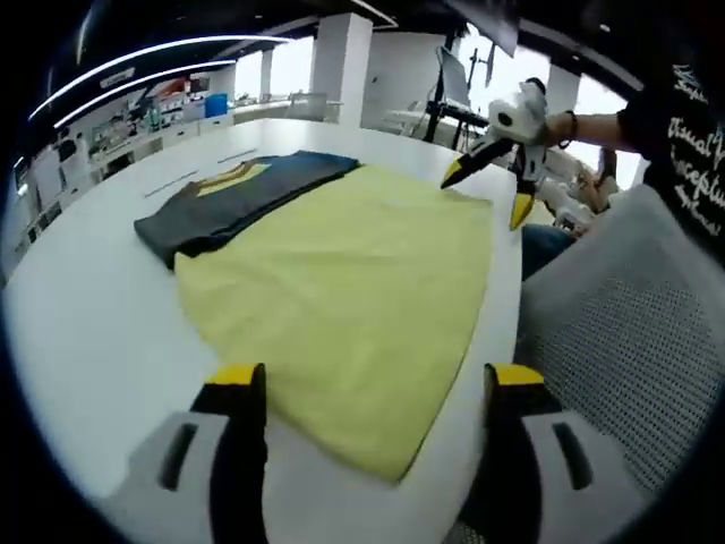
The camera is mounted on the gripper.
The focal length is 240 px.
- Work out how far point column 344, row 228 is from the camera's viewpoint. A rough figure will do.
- 24 centimetres
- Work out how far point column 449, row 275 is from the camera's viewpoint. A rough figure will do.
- 20 centimetres
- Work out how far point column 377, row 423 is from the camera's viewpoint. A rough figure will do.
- 11 centimetres
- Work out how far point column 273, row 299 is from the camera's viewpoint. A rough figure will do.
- 16 centimetres
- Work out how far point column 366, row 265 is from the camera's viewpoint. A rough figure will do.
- 20 centimetres
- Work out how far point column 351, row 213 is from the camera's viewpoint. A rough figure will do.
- 26 centimetres
